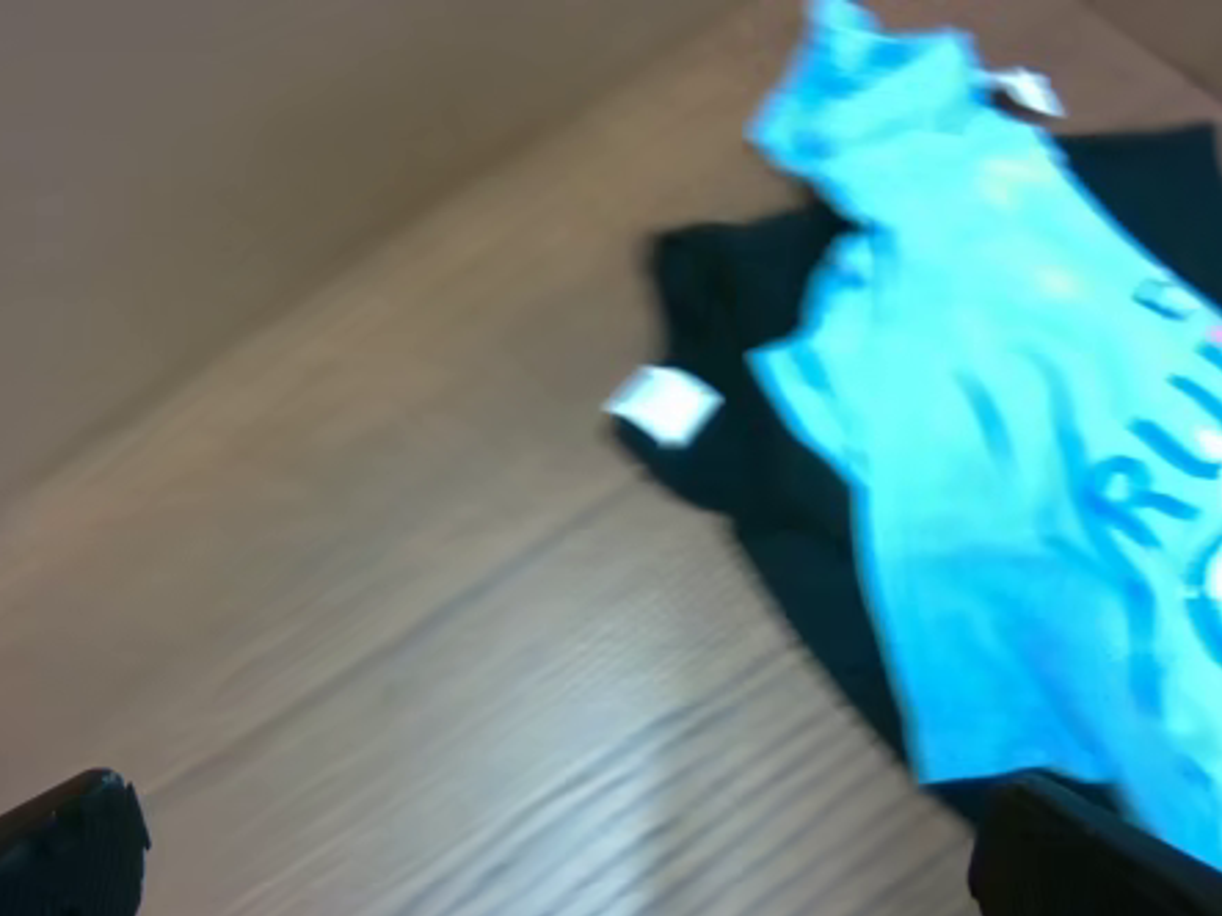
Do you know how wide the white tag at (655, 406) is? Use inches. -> ~1.4 in
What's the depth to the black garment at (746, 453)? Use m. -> ~0.340 m
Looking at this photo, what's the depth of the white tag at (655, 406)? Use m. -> ~0.349 m
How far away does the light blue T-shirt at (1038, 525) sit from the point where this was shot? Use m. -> ~0.303 m
